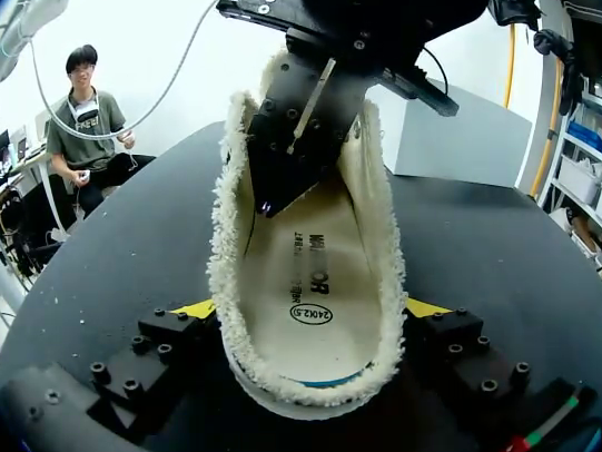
distance from camera to point (472, 206):
9.3 inches
point (369, 356) → point (440, 76) length:
67.0 inches
which nearer point (440, 76) or point (386, 210):
point (386, 210)
point (391, 281) vs point (435, 233) nearer camera:
point (391, 281)
camera depth of point (369, 356):
2.8 inches
